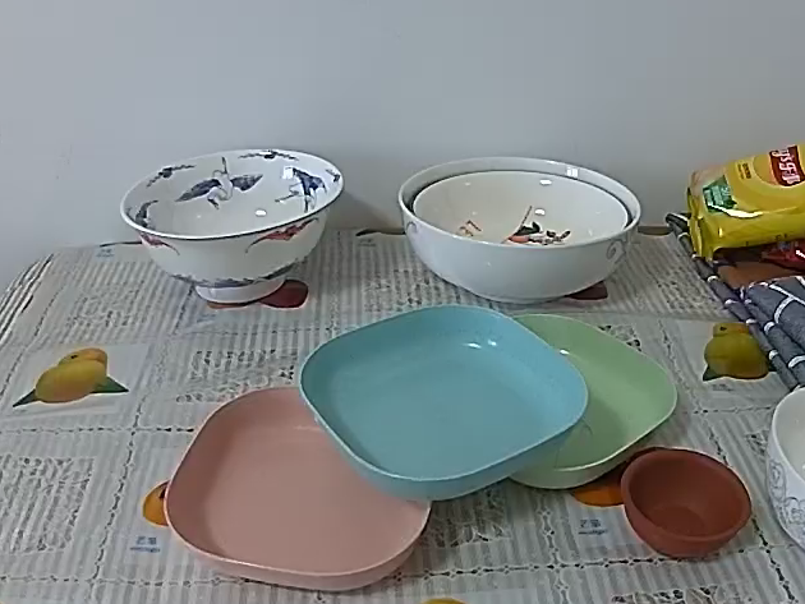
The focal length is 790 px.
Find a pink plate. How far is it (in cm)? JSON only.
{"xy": [266, 497], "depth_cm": 42.8}
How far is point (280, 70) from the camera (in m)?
0.634
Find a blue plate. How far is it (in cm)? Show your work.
Pixel: (436, 399)
Edge pixels: (342, 451), (538, 338)
Span in the image = sqrt((538 - 342)^2 + (451 - 338)^2) = 226 px
Physical span ≈ 13.3 cm
Distance from the camera = focal length * physical span / span in the image = 790 * 13.3 / 226 = 46.5 cm
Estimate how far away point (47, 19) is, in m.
0.563
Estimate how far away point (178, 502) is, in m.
0.398
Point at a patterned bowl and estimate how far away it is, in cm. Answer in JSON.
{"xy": [238, 208], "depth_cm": 65.6}
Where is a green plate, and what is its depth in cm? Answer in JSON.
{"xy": [628, 387], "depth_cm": 51.3}
